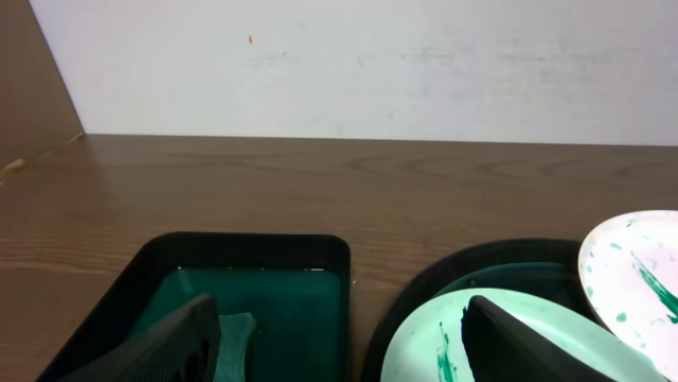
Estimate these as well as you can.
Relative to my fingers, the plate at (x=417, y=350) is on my right.
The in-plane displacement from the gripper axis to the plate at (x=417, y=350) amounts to 5.8 cm to the right and 14.6 cm down.
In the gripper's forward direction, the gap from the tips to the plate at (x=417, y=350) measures 10.6 cm.
